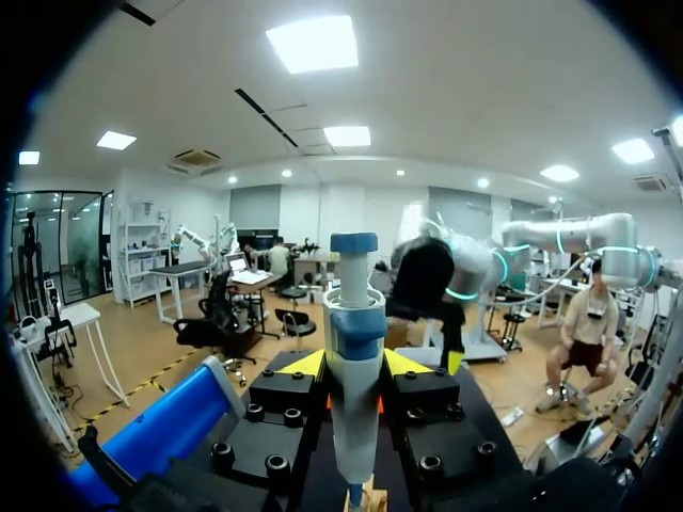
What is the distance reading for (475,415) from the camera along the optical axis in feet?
1.433

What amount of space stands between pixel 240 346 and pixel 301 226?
3.705 meters

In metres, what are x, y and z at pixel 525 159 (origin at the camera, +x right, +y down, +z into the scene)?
(2.767, -1.721, 2.530)

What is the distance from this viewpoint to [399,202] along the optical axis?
5129mm

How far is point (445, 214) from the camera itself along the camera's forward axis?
5.127m

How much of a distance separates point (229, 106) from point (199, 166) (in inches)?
94.68

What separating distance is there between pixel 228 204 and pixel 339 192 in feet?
10.699

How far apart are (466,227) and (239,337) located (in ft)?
17.517

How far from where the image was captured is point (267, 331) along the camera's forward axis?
264.0 cm

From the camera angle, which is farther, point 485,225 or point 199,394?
point 485,225

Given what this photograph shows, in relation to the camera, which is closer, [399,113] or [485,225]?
[399,113]

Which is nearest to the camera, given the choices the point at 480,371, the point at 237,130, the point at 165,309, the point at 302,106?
the point at 480,371

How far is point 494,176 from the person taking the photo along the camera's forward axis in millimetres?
3489

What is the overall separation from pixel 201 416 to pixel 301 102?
8.570ft

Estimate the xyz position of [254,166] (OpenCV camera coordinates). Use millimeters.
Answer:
(-1844, -1883, 3686)

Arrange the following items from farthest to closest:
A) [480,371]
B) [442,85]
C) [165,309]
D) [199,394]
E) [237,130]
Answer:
[165,309]
[237,130]
[480,371]
[442,85]
[199,394]

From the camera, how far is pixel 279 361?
708mm

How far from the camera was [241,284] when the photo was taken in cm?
191.2

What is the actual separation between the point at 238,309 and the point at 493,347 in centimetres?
296.5

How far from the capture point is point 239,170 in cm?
376.8

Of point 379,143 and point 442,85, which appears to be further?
point 379,143

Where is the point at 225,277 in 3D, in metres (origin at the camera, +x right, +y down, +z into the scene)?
(-0.955, 0.083, 1.518)

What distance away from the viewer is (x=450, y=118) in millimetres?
2036
